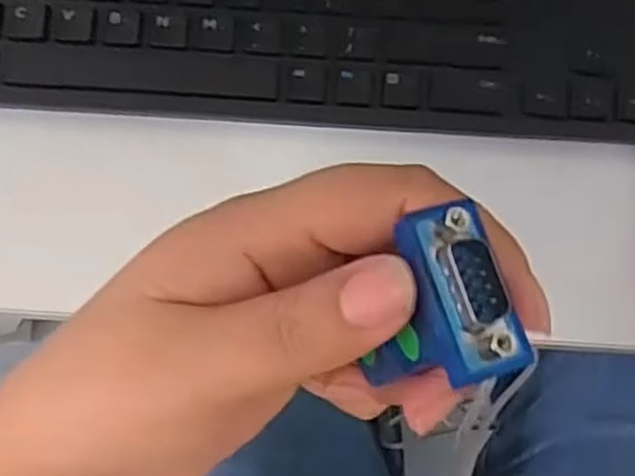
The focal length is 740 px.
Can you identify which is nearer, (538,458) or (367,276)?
(367,276)

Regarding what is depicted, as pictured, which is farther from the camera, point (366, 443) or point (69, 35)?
point (366, 443)

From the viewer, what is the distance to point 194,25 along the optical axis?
1.003ft

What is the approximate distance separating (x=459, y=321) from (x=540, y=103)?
0.180 meters

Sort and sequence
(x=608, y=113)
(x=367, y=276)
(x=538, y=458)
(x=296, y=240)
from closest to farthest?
(x=367, y=276) < (x=296, y=240) < (x=608, y=113) < (x=538, y=458)

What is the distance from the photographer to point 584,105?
0.964 ft

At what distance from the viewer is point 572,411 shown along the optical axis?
1.662 ft

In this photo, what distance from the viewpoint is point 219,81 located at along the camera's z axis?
305 mm

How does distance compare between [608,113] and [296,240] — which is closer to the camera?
[296,240]

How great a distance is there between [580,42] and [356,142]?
0.331 feet

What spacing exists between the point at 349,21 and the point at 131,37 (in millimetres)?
89

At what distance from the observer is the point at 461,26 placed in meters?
0.300

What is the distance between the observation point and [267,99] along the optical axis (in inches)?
11.90

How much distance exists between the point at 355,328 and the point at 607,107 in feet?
0.635

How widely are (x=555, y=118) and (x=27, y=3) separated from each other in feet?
0.717

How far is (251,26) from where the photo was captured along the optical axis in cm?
30.4

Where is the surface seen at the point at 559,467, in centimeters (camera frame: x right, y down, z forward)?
(16.4, 15.6, 49.0)

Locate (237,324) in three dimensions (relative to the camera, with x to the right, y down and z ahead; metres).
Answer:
(-0.017, 0.018, 0.157)

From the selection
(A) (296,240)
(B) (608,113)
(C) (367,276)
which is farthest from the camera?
(B) (608,113)

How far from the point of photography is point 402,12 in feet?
0.993

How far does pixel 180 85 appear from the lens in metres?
0.307

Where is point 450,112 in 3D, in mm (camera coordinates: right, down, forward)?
(54, -51, 296)
